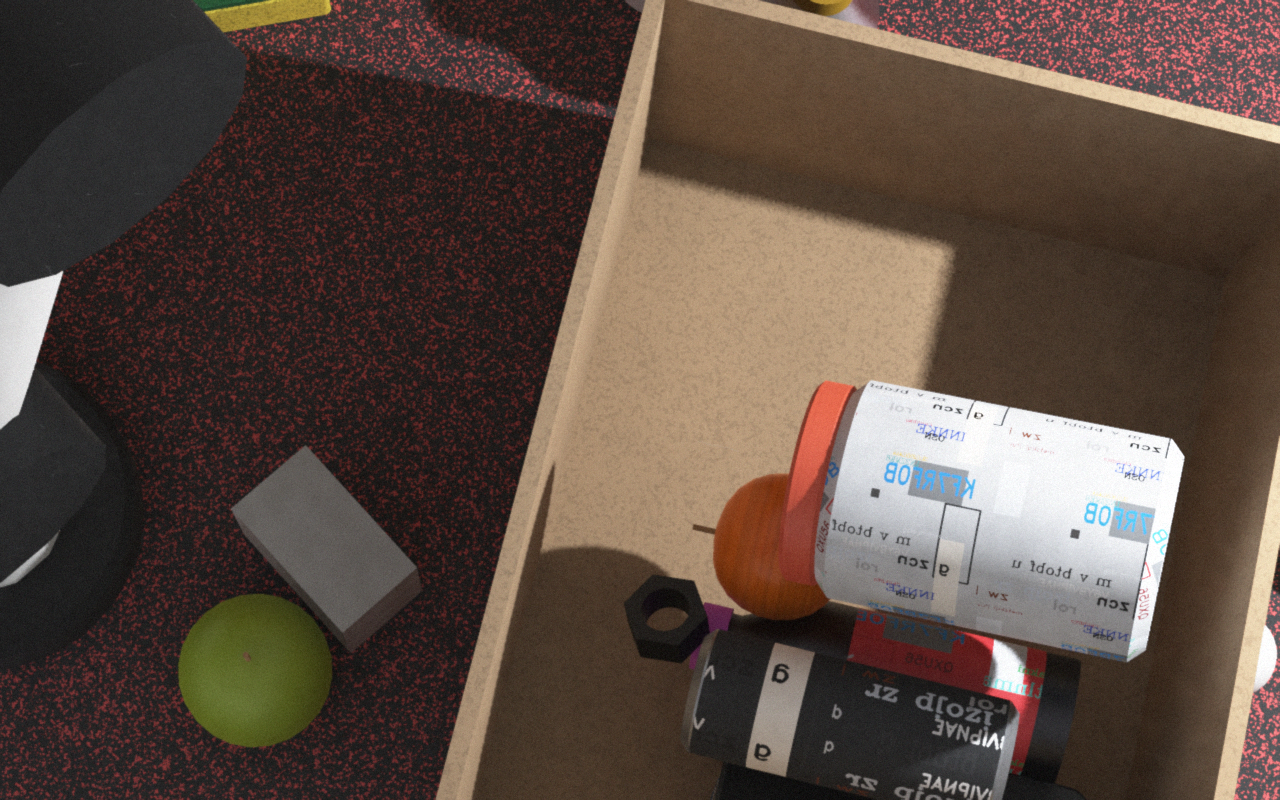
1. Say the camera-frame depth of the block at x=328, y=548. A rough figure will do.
around 1.12 m
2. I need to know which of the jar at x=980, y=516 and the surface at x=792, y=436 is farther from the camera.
the surface at x=792, y=436
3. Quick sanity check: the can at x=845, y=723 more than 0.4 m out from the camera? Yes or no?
yes
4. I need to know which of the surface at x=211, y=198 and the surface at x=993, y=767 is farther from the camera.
the surface at x=211, y=198
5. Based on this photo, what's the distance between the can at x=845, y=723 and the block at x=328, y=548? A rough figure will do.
around 0.24 m
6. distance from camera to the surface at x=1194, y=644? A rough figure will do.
around 1.10 m
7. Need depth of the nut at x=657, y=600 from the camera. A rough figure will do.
around 1.11 m
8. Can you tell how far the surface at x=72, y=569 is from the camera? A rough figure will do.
around 1.13 m
